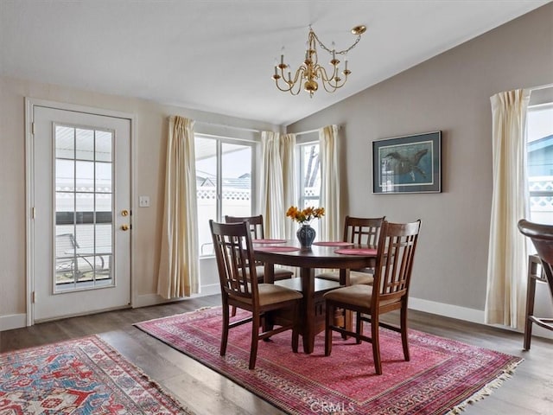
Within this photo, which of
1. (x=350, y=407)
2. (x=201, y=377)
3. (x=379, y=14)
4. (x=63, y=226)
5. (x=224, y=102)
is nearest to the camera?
(x=350, y=407)

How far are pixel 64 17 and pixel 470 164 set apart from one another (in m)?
3.62

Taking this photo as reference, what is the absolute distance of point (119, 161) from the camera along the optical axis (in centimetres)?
404

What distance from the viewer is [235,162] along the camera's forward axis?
5.14 metres

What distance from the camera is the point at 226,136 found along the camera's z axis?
16.3 feet

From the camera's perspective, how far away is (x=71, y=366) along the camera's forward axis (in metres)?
2.59

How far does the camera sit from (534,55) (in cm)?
328

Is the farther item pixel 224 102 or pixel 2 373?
pixel 224 102

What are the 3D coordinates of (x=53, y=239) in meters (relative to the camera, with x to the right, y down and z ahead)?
(-2.13, 0.30, 3.63)

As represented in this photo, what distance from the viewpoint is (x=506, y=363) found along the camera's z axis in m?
2.64

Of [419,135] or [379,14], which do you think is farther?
[419,135]

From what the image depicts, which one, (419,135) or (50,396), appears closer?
(50,396)

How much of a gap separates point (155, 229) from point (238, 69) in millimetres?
1956

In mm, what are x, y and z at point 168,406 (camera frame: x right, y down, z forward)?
(-589, 1081, 2068)

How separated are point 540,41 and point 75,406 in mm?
4331

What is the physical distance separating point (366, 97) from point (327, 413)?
3.60m

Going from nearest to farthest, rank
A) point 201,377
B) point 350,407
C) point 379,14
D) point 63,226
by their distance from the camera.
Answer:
1. point 350,407
2. point 201,377
3. point 379,14
4. point 63,226

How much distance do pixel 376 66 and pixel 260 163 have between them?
1993 millimetres

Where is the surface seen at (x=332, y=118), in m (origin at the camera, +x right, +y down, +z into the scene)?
(0.72, -1.15, 4.93)

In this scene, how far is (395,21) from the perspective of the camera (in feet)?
10.6

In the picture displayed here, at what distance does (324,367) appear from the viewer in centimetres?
258

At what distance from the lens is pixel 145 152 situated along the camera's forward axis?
4.22 m

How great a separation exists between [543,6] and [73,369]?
15.1ft
